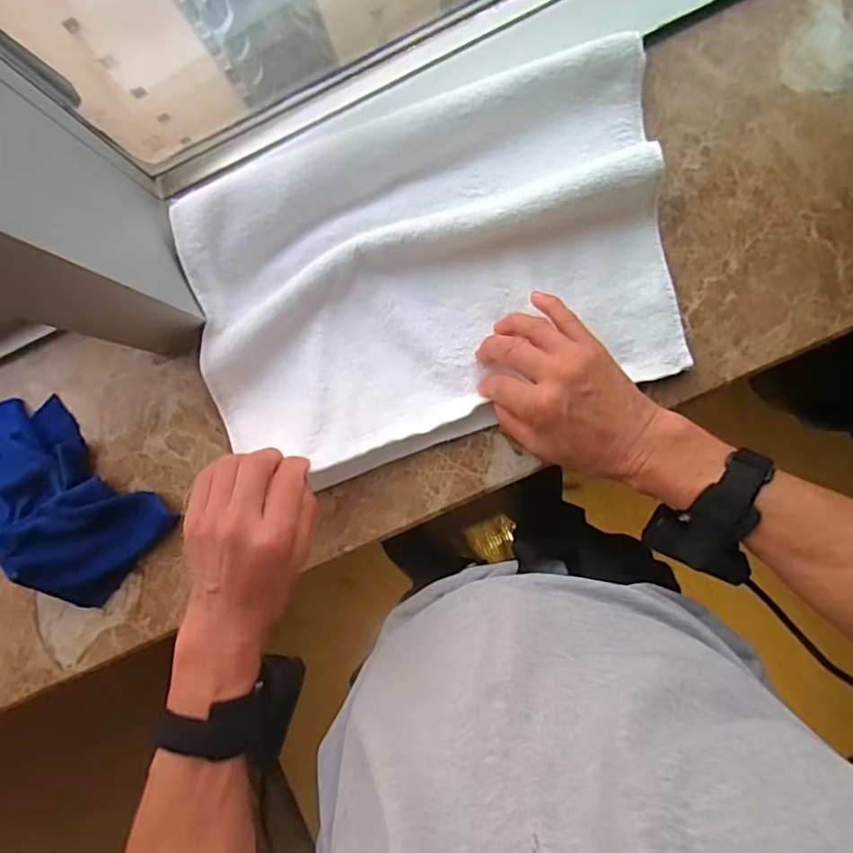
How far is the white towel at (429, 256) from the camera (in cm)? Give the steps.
Edges: (202, 345), (659, 197)
Physical size ≈ 38.3 cm
Size in the image = √((659 - 202)² + (345 - 197)²) = 480 px
Focal length ≈ 560 px
Distance = focal length × physical size / size in the image = 560 × 38.3 / 480 = 44.7 cm
